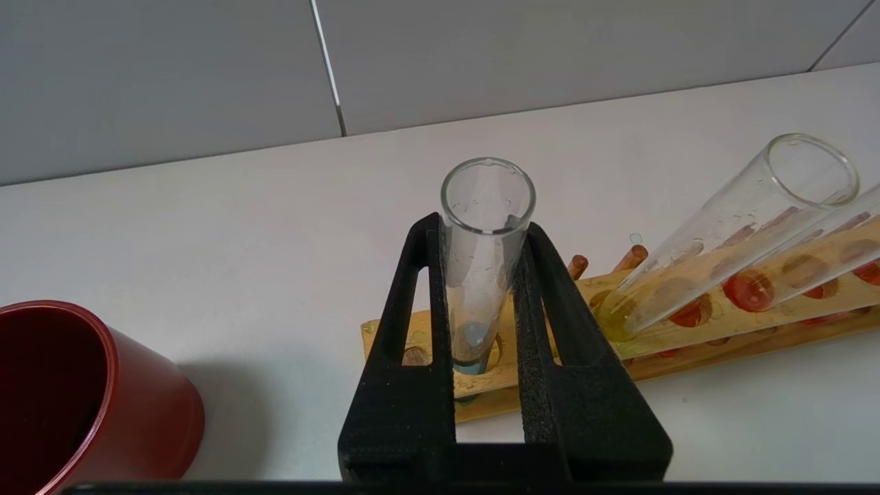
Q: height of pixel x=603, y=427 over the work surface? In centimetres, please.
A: Around 18.6 cm
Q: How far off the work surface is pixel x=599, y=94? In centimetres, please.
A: Around 0.0 cm
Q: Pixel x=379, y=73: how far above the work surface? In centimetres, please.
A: Around 5.3 cm
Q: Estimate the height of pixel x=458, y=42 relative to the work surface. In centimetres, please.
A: Around 7.0 cm
